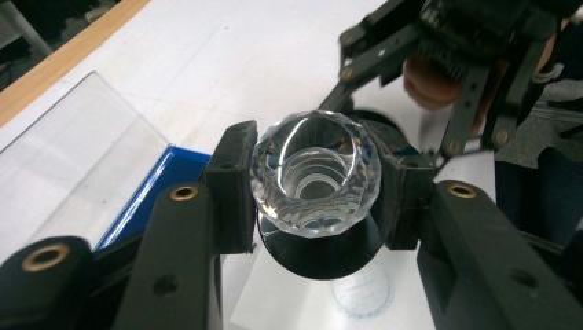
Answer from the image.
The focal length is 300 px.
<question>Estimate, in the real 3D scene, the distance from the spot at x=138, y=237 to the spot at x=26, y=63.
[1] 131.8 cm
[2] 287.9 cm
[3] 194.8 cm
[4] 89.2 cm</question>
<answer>[3] 194.8 cm</answer>
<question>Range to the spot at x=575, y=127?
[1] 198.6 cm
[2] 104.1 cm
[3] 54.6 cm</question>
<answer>[2] 104.1 cm</answer>
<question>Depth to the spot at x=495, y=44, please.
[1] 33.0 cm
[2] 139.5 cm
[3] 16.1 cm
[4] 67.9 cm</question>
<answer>[3] 16.1 cm</answer>
